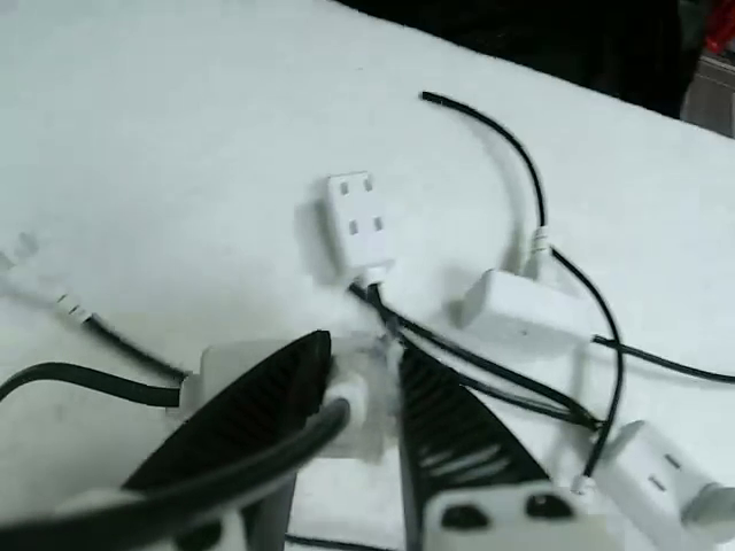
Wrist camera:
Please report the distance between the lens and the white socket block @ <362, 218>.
approx. 23.8 cm
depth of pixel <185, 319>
approx. 22.8 cm
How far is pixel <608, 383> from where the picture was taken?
approx. 23.8 cm
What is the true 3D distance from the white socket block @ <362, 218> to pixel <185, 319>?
approx. 9.0 cm
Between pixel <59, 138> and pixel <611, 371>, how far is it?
approx. 29.2 cm
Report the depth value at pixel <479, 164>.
approx. 28.5 cm
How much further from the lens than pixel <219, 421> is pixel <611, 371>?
approx. 14.2 cm
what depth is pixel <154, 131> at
approx. 26.9 cm
